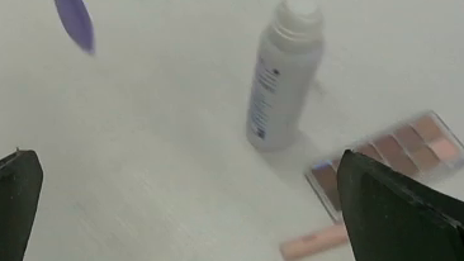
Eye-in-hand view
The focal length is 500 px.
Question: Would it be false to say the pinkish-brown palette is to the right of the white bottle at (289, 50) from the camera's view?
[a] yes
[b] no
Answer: b

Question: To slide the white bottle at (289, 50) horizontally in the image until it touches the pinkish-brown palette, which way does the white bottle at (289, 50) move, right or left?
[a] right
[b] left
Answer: a

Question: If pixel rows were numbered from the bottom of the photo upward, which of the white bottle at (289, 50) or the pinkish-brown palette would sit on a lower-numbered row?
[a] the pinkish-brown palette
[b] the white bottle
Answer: a

